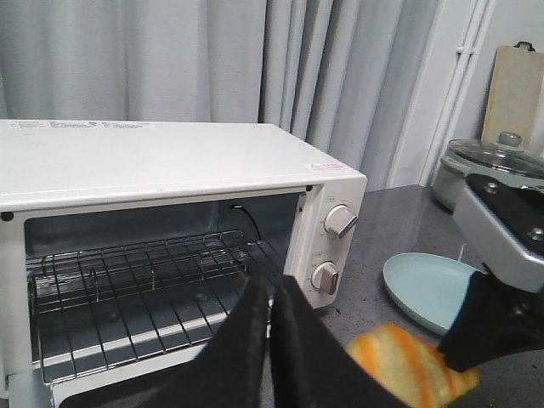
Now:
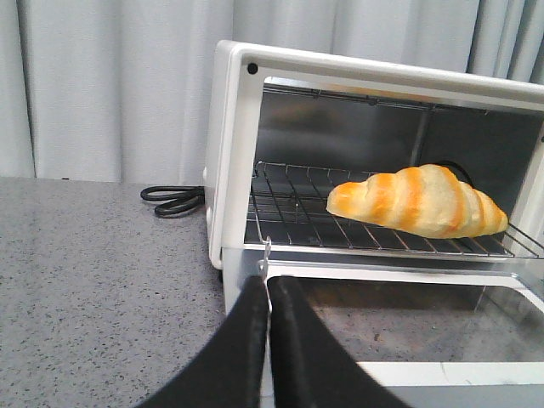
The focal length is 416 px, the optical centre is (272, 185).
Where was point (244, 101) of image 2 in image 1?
[4, 245]
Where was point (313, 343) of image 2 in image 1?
on the gripper
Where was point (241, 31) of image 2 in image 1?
[15, 79]
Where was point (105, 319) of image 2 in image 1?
out of view
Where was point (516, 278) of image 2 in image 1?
hidden
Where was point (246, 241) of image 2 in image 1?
[36, 358]
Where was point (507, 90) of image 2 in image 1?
[263, 187]
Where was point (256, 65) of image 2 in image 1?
[11, 212]
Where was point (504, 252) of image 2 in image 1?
hidden
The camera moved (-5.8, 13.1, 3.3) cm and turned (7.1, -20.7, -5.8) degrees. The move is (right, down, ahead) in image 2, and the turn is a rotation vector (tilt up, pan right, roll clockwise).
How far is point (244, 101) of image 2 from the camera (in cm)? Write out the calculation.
Same point in image 1: (4, 245)
Lens distortion: small
Corrected for the turn = (4, 245) rotated by (-7.1, 20.7, 5.8) degrees = (173, 269)
Parallax in y = 269 - 101 = 168 px
Pixels from centre = 269 - 185 = 84 px
Depth = (focal length · move down - pixels from centre · move ahead) / parallax = (416 · 13.1 - 84 · 3.3) / 168 = (5449.6 - 277.2) / 168 = 5172.4 / 168 = 30.8 cm
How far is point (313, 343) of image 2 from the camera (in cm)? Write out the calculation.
Same point in image 1: it moves with the camera, so can't triangulate
Depth ≈ 7.4 cm
